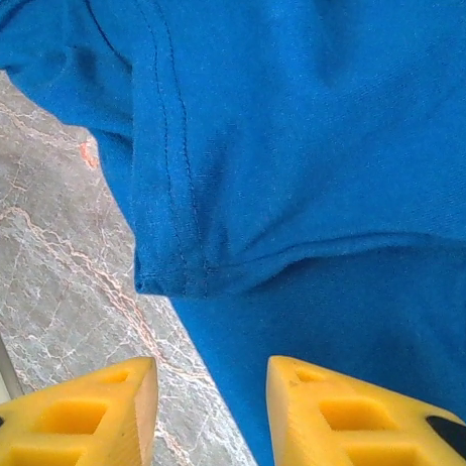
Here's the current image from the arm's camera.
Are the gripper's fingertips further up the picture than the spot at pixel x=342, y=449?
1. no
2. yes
2
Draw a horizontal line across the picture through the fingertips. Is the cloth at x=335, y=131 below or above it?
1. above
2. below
1
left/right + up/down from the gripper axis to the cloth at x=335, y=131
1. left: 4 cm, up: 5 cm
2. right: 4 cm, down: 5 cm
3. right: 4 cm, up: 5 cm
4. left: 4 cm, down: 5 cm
3
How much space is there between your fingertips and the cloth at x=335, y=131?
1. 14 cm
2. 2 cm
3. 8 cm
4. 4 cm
3
